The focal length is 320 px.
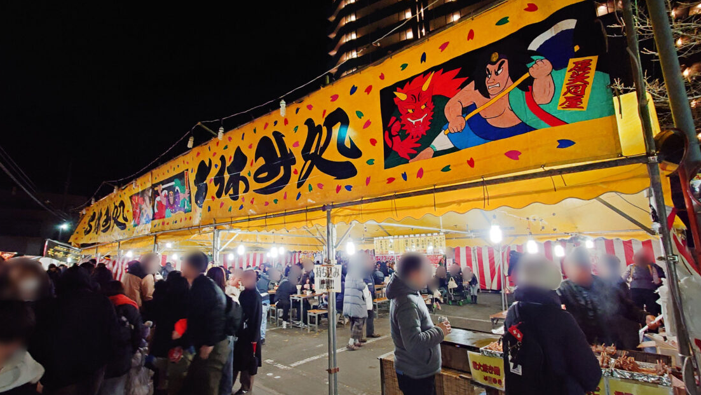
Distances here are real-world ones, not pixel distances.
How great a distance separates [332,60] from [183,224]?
5854 centimetres

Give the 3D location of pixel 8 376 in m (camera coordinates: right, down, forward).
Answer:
(-2.00, 1.04, 1.85)

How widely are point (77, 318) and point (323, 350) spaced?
612cm

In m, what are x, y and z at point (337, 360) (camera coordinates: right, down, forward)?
(-0.29, 3.73, 7.36)

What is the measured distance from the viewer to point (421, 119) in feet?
14.5

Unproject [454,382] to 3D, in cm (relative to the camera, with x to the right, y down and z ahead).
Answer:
(131, 232, 405)

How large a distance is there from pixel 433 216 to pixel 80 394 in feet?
23.0

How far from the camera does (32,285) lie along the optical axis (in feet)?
9.81

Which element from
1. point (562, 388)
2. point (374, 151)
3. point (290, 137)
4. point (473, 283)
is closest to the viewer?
point (562, 388)

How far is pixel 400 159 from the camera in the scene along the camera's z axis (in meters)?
4.55

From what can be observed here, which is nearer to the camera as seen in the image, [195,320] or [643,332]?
[195,320]

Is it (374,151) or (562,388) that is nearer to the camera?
(562,388)

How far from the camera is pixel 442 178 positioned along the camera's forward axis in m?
4.04

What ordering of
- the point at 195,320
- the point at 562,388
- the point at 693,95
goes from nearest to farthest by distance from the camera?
1. the point at 562,388
2. the point at 195,320
3. the point at 693,95

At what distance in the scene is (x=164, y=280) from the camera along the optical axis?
4.78 m

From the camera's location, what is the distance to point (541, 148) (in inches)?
133

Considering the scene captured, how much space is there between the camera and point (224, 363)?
14.4 ft

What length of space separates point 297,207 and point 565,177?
13.6 ft

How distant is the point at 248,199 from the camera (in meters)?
7.02

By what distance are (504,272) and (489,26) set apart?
1070cm

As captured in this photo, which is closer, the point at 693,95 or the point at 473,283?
the point at 693,95

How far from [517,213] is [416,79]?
13.6ft

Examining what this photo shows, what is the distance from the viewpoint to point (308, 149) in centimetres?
597
